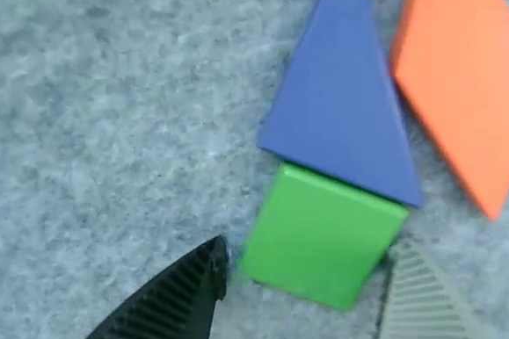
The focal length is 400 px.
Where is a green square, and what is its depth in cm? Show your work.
Position in the image: (319, 233)
Edges: (257, 215), (378, 261)
Size in pixels = √((378 - 257)² + (261 - 215)²) = 129 px
Real size ≈ 3.3 cm
Depth = focal length · real size / size in pixels = 400 · 3.3 / 129 = 10.2 cm
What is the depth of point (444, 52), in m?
0.084
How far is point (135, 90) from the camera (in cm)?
9.7
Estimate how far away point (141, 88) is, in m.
0.097
